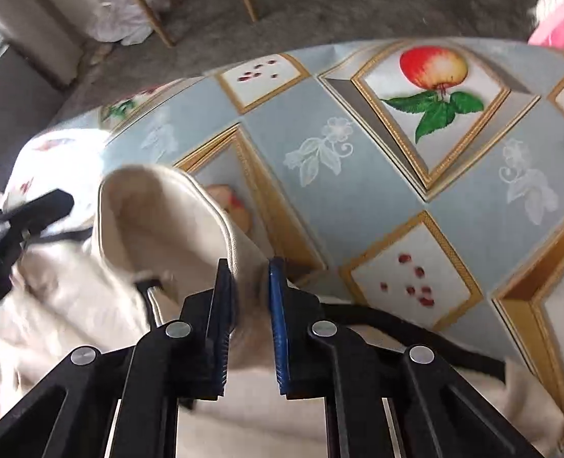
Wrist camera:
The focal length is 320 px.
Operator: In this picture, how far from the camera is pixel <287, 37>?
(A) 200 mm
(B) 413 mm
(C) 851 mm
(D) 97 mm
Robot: C
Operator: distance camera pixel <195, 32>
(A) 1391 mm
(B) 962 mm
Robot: B
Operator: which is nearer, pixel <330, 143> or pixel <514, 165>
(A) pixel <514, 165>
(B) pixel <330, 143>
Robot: A
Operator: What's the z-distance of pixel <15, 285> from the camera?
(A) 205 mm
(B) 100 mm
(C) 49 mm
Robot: A
